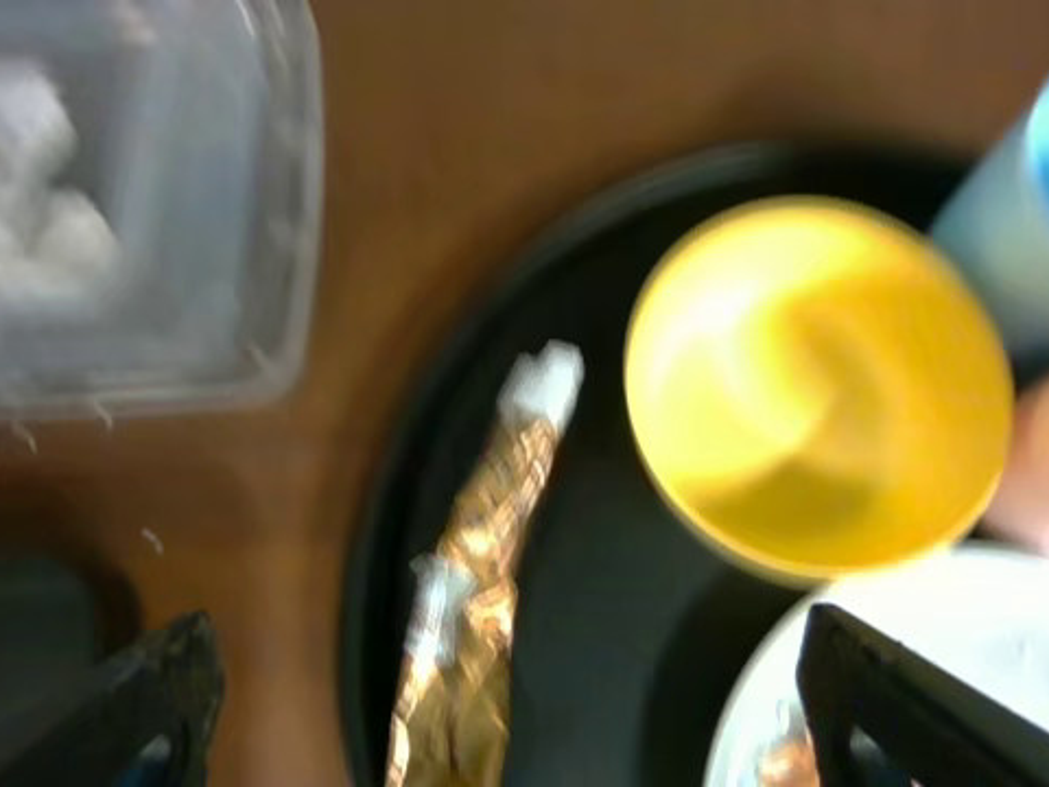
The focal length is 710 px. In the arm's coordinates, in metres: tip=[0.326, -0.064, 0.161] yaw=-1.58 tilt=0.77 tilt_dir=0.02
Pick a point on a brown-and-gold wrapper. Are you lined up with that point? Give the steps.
Brown-and-gold wrapper: at (481, 580)
Going straight down, the gripper lands at: (525, 633)
Error right in the image ~ -0.014 m
Error up in the image ~ 0.017 m
Image right, in the arm's axes = (cos(yaw), sin(yaw)) = (cos(-1.58), sin(-1.58)) = (-0.009, -1.000)
Image up, in the arm's axes = (-sin(yaw), cos(yaw)) = (1.000, -0.009)
Move = error right * image right + error up * image up = -0.014 * (-0.009, -1.000) + 0.017 * (1.000, -0.009) = (0.017, 0.014) m
Goal = tip + move = (0.326, -0.064) + (0.017, 0.014) = (0.343, -0.050) m
Length of the move = sqrt(0.017**2 + 0.014**2) = 0.022 m
Lined up (within 0.02 m)? 0.022 >= 0.02, so no
